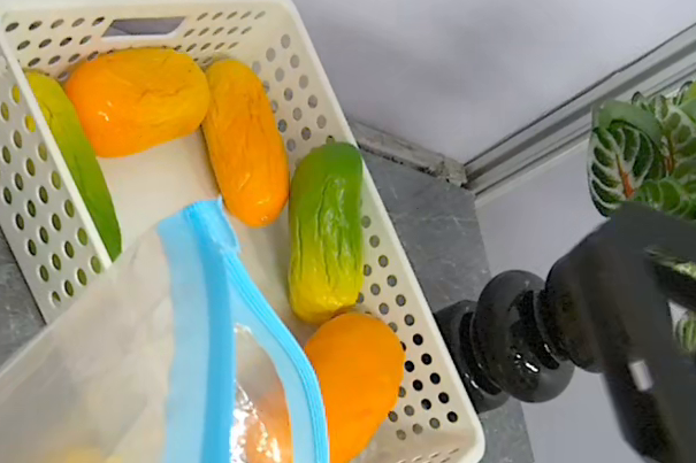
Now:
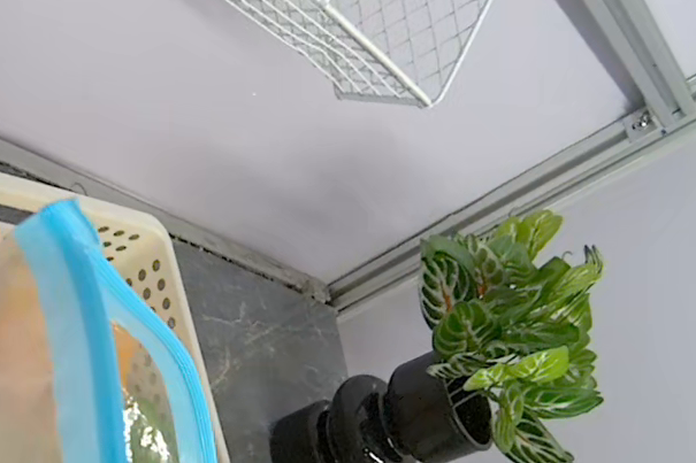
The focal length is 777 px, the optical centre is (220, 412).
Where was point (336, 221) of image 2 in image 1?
[475, 87]
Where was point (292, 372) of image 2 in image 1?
[426, 268]
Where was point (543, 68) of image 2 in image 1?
out of view
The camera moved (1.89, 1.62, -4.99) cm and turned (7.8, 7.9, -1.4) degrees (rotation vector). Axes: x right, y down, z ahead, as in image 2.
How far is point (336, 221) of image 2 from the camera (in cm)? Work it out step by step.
In image 1: (475, 87)
Lens distortion: small, but non-square pixels can throw off triangulation
Estimated depth ~ 85.4 cm
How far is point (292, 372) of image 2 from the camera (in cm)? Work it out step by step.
In image 1: (426, 268)
Lens distortion: small, but non-square pixels can throw off triangulation
Estimated depth ~ 81.5 cm
